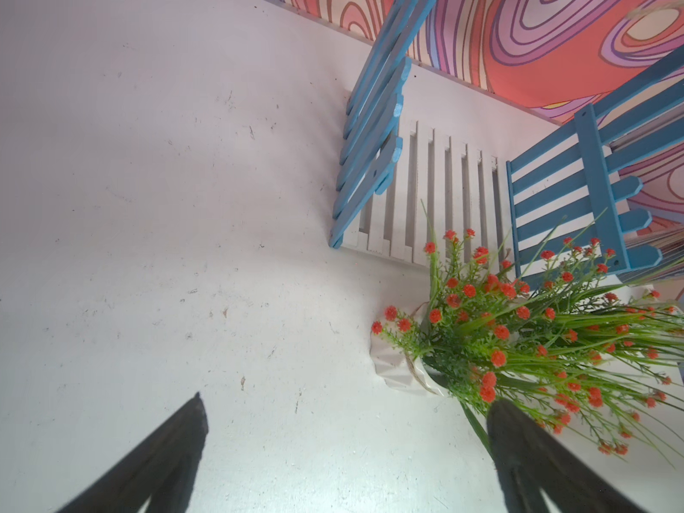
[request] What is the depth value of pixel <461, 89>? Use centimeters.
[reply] about 51.3 centimeters
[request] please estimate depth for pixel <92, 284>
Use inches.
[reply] about 9.8 inches
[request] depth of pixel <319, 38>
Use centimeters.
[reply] about 41.8 centimeters
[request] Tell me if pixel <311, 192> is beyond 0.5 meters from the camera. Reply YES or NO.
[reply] NO
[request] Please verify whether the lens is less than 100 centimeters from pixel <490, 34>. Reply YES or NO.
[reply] YES
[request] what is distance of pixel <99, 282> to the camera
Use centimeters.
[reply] about 25.0 centimeters
